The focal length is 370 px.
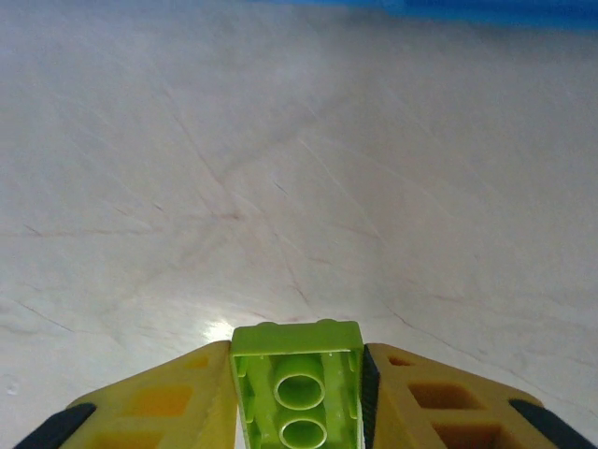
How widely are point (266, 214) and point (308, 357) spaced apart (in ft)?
0.260

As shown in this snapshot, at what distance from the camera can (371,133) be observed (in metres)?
0.145

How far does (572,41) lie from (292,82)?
10.1cm

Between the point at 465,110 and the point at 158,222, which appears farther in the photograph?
the point at 158,222

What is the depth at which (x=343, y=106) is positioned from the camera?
0.144 m

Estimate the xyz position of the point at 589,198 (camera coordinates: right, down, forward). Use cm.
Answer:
(11.5, -1.1, 14.2)

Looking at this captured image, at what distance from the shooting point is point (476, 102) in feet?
0.453

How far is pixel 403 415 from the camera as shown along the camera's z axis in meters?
0.059

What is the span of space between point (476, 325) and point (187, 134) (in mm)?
150

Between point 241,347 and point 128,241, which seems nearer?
point 241,347

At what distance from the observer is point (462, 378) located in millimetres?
71

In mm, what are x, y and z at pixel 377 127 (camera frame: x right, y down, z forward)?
(32, -39, 144)

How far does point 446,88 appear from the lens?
5.44 inches

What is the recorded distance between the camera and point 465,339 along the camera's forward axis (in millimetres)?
162

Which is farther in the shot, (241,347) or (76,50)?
(76,50)

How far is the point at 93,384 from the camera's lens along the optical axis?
190mm

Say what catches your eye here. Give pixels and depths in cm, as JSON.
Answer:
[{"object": "lime-green lego", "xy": [297, 383], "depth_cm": 9.3}]

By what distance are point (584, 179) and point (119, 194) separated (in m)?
0.191
